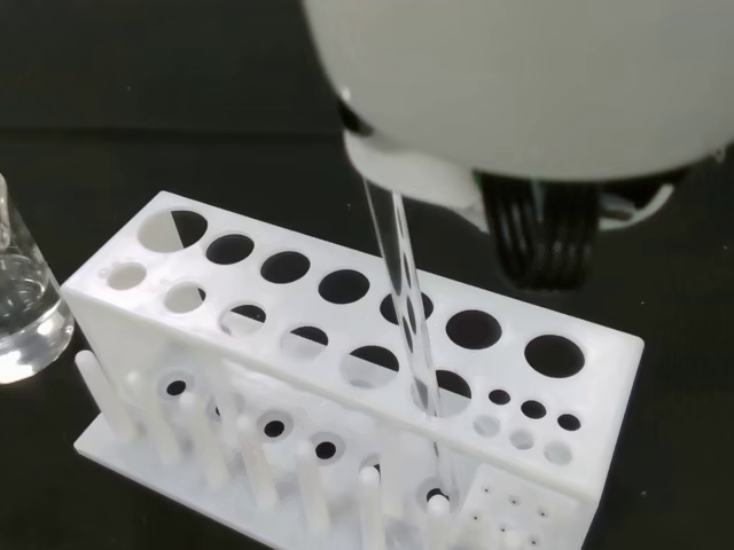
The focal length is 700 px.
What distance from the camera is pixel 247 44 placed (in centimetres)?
61.5

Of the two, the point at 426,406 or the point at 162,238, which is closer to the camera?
the point at 426,406

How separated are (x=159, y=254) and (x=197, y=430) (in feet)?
0.257

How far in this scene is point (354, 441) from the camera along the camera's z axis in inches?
13.27

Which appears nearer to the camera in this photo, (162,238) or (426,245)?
(162,238)

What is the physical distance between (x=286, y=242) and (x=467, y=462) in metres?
0.130

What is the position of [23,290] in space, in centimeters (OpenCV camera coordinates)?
(-17.2, 0.7, 35.1)

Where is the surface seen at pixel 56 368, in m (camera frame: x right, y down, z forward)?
(-0.167, 0.049, 0.377)

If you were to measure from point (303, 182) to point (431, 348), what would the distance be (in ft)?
0.794

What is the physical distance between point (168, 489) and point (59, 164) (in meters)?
0.286

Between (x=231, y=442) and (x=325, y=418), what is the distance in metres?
0.047

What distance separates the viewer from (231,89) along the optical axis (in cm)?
56.5

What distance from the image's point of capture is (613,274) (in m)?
0.410

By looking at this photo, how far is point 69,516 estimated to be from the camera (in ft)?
1.049

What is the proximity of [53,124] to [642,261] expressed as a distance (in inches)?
17.14

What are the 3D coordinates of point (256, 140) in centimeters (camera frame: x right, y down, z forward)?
(-8.4, -10.0, 51.6)

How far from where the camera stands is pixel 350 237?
0.440m

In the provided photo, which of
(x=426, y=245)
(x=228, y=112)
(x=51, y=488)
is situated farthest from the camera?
(x=228, y=112)

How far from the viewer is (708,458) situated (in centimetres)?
32.8

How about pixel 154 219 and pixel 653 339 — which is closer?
pixel 154 219

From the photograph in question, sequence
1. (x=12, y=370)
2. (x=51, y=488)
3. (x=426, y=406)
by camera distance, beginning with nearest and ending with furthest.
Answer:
(x=426, y=406) → (x=51, y=488) → (x=12, y=370)

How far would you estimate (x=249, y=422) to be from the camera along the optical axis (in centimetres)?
27.4

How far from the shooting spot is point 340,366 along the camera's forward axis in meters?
0.261
